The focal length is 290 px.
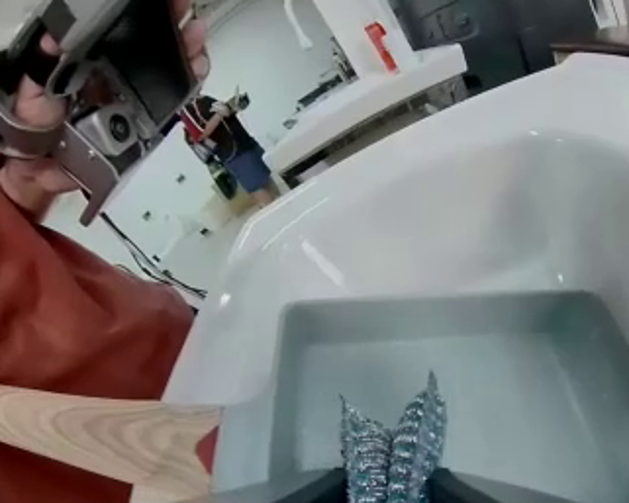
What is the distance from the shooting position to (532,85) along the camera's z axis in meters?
0.22

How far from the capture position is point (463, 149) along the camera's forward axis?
0.685ft

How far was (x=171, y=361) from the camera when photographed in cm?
21.6

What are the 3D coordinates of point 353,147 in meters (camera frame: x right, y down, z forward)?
(0.082, -0.240, 0.689)

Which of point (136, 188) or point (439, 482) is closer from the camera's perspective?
point (439, 482)

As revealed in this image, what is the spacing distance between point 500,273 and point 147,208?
4830 mm

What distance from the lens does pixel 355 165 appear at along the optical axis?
0.29m

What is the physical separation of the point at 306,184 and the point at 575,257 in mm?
263

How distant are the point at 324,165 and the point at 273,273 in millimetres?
519

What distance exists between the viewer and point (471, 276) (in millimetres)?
217

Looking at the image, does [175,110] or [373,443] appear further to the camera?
[175,110]

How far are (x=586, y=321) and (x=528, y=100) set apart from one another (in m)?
0.19

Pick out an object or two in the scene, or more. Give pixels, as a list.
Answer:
- pan [455,382]

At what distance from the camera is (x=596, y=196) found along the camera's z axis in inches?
5.07

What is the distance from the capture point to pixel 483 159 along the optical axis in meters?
0.20

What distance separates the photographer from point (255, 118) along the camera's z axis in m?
3.51

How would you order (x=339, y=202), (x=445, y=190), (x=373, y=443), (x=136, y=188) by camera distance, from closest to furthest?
(x=373, y=443)
(x=445, y=190)
(x=339, y=202)
(x=136, y=188)

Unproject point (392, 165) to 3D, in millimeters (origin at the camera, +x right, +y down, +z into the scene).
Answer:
(63, -74, 247)
